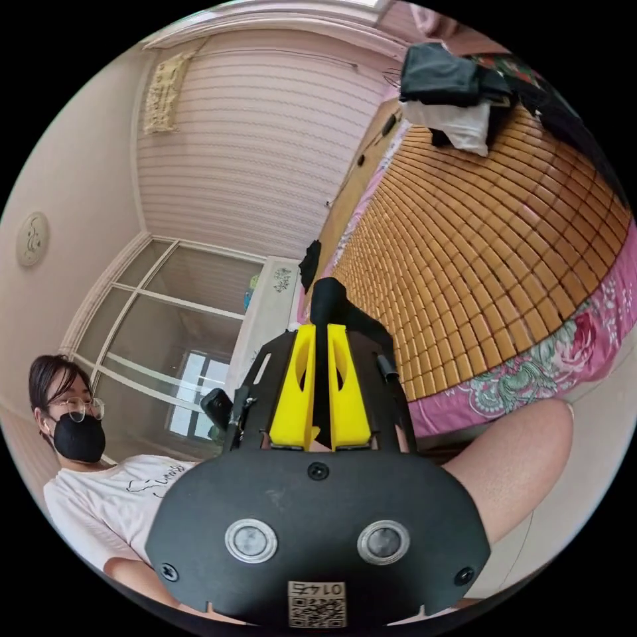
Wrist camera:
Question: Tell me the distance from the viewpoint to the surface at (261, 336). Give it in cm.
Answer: 177.1 cm.

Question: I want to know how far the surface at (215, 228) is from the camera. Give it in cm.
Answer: 202.9 cm.

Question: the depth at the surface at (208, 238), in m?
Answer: 2.136 m.

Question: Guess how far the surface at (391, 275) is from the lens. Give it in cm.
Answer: 53.3 cm.

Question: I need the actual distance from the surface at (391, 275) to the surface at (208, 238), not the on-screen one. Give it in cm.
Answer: 261.8 cm.

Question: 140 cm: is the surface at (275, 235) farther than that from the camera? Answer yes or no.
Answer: Yes.

